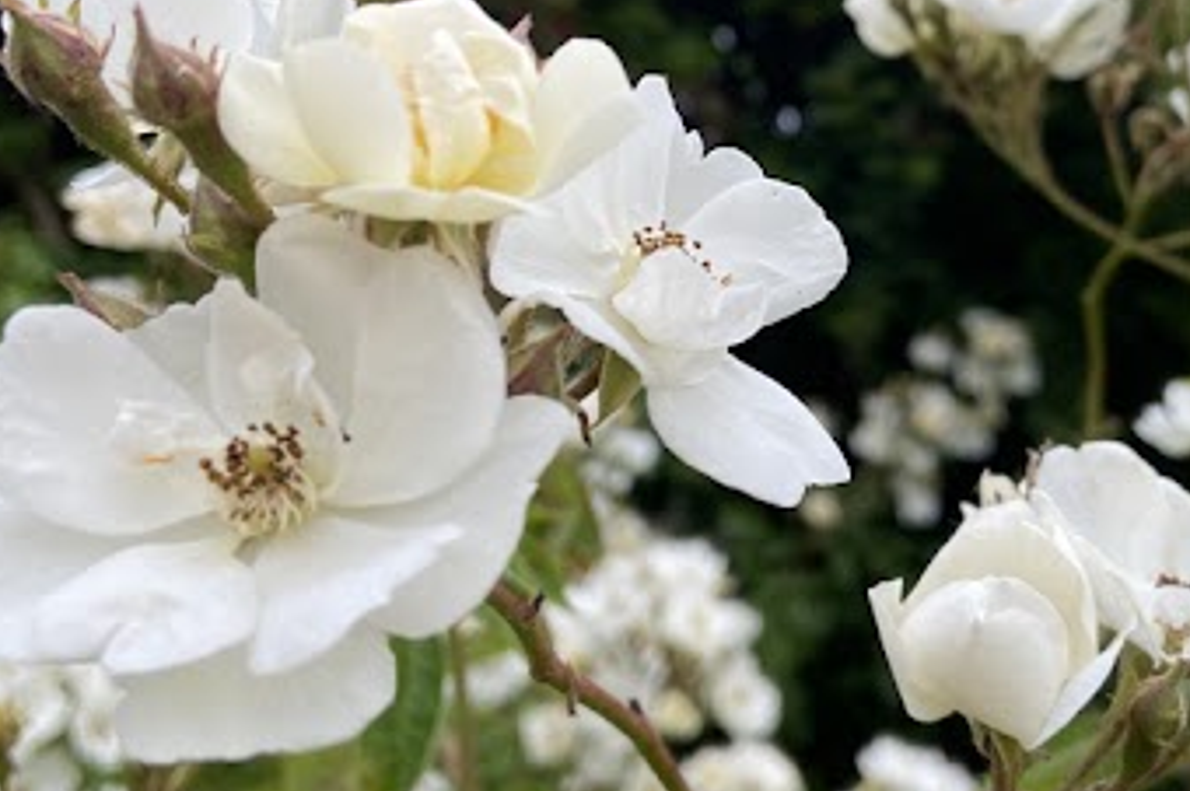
### Compute the depth of the cream-colored rose at [425, 113] in camera coordinates.
Options: 16.1 cm | 29.9 cm | 4.7 cm | 8.7 cm
29.9 cm

### What is the direct line distance between the white rose at [687, 292] and point [208, 708]?
Options: 7.1 cm | 12.0 cm
7.1 cm

### What is the distance between the camera and point [257, 313]?
Options: 8.4 cm | 59.0 cm | 16.1 cm | 30.9 cm
30.9 cm

### Quick sanity check: the white rose at [687, 292] more than 60 cm out from the camera?
Options: No | Yes
No

